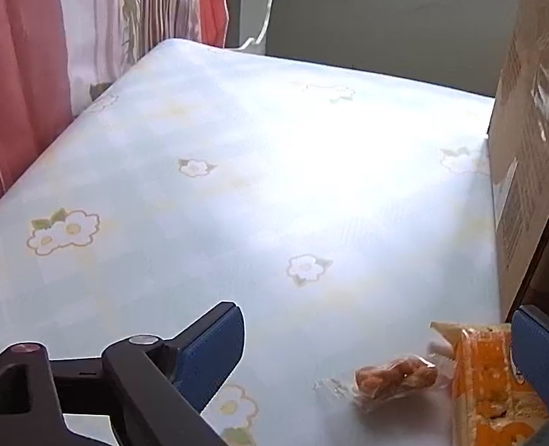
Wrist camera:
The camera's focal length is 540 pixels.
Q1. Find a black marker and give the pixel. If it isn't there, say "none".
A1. none

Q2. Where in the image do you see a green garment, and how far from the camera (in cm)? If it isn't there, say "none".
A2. none

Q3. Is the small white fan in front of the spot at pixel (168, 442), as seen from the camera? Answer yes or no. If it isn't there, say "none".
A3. none

Q4. How far is the spot at pixel (277, 65) from where the picture was taken, in cm?
A4. Roughly 47.8 cm

Q5. What depth would a depth sensor at the camera report for the spot at pixel (375, 247), in cm?
A5. Roughly 29.7 cm

